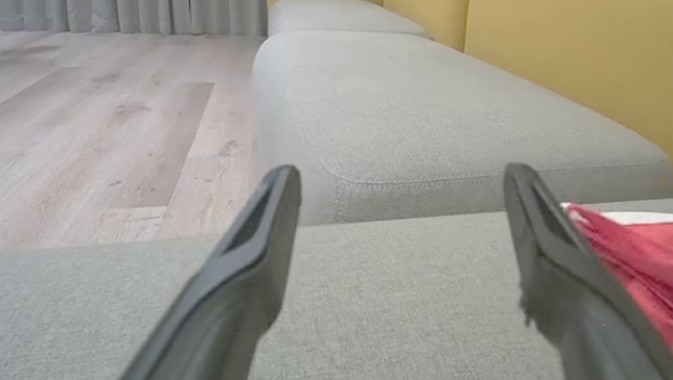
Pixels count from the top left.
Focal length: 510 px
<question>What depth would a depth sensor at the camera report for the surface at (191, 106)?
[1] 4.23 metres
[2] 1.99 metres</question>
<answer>[2]</answer>
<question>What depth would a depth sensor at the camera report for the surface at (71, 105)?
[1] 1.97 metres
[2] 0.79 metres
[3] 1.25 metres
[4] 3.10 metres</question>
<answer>[1]</answer>
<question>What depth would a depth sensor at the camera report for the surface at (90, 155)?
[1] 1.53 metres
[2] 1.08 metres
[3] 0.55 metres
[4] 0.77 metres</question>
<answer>[1]</answer>
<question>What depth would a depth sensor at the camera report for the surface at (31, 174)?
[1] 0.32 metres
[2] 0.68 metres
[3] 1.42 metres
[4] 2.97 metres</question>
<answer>[3]</answer>
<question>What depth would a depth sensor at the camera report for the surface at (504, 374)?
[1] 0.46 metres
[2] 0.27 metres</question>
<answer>[2]</answer>
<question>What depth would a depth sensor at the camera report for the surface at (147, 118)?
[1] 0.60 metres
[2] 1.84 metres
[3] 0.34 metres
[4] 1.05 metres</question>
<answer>[2]</answer>
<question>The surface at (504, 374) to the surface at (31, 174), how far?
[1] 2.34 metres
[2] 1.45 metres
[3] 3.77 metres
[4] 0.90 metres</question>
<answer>[2]</answer>
